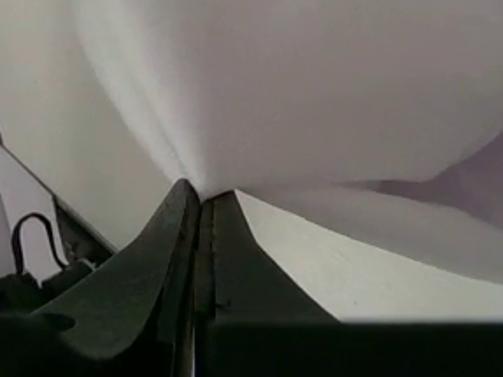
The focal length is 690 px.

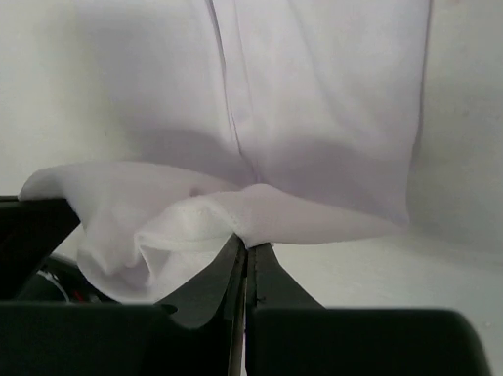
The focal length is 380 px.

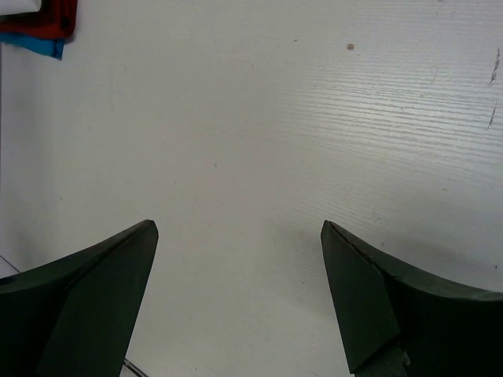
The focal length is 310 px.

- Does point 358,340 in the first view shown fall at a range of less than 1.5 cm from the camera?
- No.
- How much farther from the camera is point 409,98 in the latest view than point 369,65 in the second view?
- 6.3 cm.
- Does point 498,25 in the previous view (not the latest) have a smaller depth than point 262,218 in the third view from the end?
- Yes.
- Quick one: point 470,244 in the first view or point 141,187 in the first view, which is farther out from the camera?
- Point 141,187 in the first view.
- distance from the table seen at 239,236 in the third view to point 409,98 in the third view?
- 21.8 cm.
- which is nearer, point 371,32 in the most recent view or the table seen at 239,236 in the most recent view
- Point 371,32 in the most recent view.
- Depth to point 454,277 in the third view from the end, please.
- 34.2 cm.
